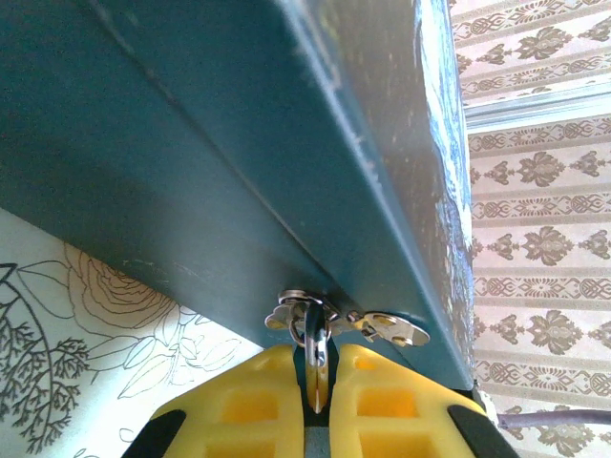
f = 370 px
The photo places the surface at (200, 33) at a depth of 0.04 m.
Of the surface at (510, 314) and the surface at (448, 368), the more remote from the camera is the surface at (510, 314).
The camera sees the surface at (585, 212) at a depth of 0.61 m.
